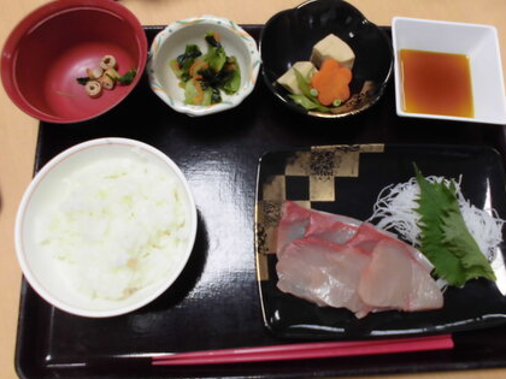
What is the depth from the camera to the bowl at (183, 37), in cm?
39.2
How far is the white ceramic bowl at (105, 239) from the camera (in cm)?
34.2
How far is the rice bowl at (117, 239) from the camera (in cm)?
34.2
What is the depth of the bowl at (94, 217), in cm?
34.2
